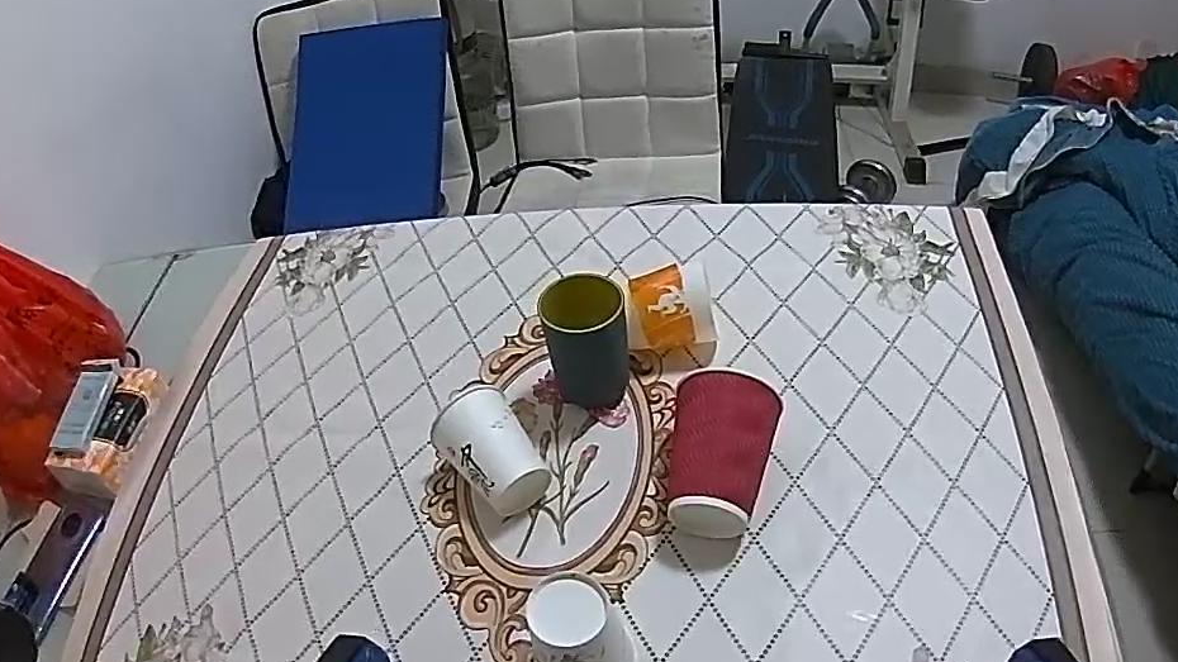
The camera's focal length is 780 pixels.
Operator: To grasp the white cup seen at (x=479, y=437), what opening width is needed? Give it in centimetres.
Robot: 6.1 centimetres
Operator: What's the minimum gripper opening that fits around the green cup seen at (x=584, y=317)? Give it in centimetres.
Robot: 6.4 centimetres
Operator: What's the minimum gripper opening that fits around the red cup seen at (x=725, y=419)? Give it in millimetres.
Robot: 73 millimetres
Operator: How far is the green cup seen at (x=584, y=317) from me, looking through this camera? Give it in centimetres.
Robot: 64.6 centimetres
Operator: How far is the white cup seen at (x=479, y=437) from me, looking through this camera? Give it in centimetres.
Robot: 59.1 centimetres
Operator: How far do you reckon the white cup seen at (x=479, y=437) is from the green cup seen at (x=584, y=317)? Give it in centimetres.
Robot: 13.6 centimetres
